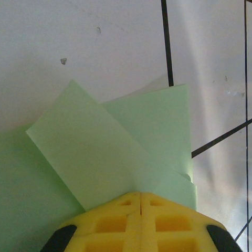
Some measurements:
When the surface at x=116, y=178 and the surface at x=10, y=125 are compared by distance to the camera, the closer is the surface at x=10, y=125.
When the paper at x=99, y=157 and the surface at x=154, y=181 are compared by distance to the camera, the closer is the paper at x=99, y=157.
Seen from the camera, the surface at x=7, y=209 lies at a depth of 6.3 cm.
